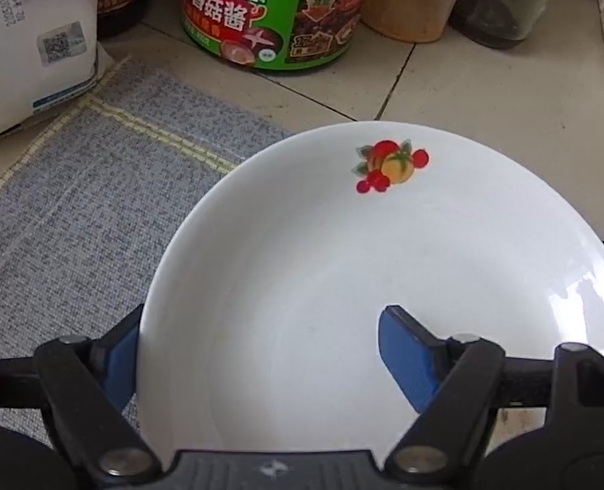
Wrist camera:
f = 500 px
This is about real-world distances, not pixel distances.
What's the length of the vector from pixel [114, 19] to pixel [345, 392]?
They're about 20.1 centimeters apart.
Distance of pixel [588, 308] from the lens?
Pixel [588, 308] sits about 16.7 centimeters away.
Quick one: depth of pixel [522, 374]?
Close to 9.4 centimeters.
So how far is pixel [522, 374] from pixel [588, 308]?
They're about 9.7 centimeters apart.
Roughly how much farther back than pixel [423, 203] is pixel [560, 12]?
It's 15.9 centimeters farther away.
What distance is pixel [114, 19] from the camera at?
Somewhere near 21.8 centimeters.
